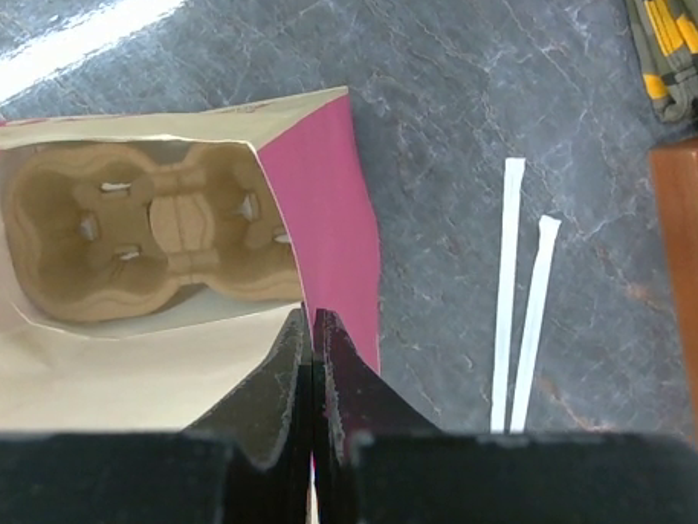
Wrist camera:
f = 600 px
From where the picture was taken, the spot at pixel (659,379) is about 19.1 inches away.
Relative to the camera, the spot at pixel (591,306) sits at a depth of 18.3 inches.
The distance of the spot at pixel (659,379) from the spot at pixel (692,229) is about 5.1 inches.
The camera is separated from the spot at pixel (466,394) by 18.1 inches.
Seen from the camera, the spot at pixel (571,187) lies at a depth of 17.5 inches.
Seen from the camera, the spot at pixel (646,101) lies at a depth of 17.4 inches.
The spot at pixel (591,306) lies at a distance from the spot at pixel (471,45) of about 8.5 inches.
